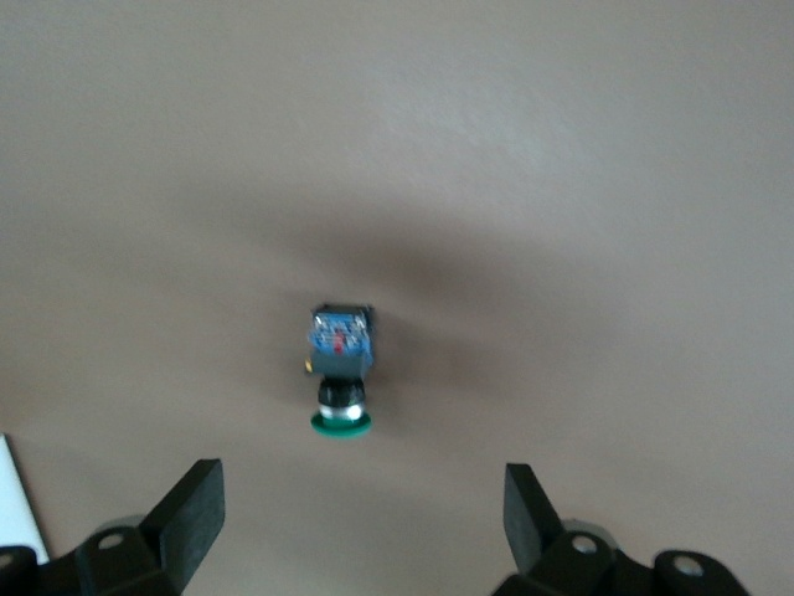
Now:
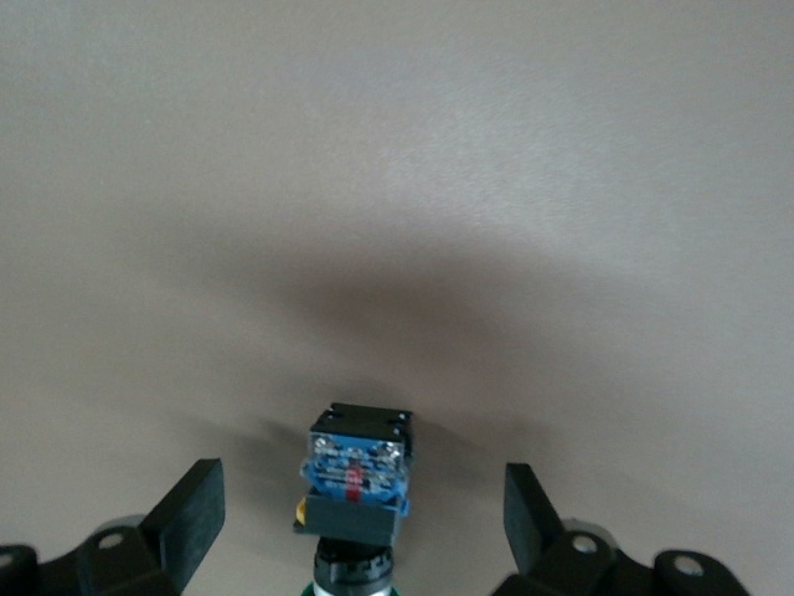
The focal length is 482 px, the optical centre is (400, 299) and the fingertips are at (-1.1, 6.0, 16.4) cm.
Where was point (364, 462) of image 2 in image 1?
[343, 331]
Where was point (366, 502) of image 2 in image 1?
[346, 354]
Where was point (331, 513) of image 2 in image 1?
[326, 361]
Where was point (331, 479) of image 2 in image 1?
[325, 342]
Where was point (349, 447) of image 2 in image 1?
[334, 322]
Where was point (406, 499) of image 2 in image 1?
[369, 352]
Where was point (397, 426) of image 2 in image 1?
[363, 311]
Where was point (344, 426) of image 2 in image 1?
[331, 310]
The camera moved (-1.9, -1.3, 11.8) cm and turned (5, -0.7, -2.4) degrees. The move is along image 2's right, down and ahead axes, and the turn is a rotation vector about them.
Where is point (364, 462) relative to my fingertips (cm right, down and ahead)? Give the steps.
Match in image 1: (343, 331)
Lens distortion: small
With the camera's turn undone = (343, 331) rotated by (-5, 0.7, 2.4) degrees = (346, 371)
Shift in y = 371 − 462 = -91 px
Pixels from centre = 371 − 299 = 72 px
Depth = (focal length × move down − pixels from centre × move ahead) ÷ shift = (482 × (-1.3) − 72 × 11.8) ÷ (-91) = (-626.6 − 849.6) ÷ (-91) = -1476.2 ÷ (-91) = 16.2 cm
Right of the camera = (x − centre x) × depth ÷ focal length = (364 − 400) × 16.2 ÷ 482 = -1.2 cm
Down from the camera = (y − centre y) × depth ÷ focal length = (462 − 299) × 16.2 ÷ 482 = 5.5 cm
Offset = (right, down, depth) − fingertips = (-1.2, 5.5, 16.2) − (-1.1, 6.0, 16.4) = (-0.1, -0.5, -0.2) cm
Would the fingertips close on that exact spot? yes
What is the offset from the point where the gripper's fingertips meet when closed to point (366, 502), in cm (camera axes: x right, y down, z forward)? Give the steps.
Match in image 1: (346, 354)
Lens distortion: small
With the camera's turn undone = (346, 354) rotated by (-5, 0.7, 2.4) degrees = (348, 395)
Shift in y = 395 − 502 = -107 px
Pixels from centre = 395 − 299 = 96 px
Depth = (focal length × move down − pixels from centre × move ahead) ÷ shift = (482 × (-1.3) − 96 × 11.8) ÷ (-107) = (-626.6 − 1132.8) ÷ (-107) = -1759.4 ÷ (-107) = 16.4 cm
Right of the camera = (x − centre x) × depth ÷ focal length = (366 − 400) × 16.4 ÷ 482 = -1.2 cm
Down from the camera = (y − centre y) × depth ÷ focal length = (502 − 299) × 16.4 ÷ 482 = 6.9 cm
Offset = (right, down, depth) − fingertips = (-1.2, 6.9, 16.4) − (-1.1, 6.0, 16.4) = (-0.1, 0.9, 0.0) cm
Would the fingertips close on that exact spot? yes
